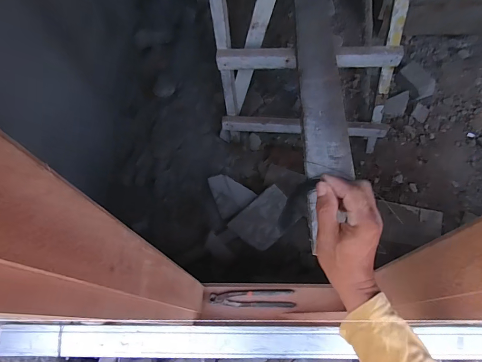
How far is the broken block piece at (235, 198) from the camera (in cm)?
153.3
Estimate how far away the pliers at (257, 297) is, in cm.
88.5
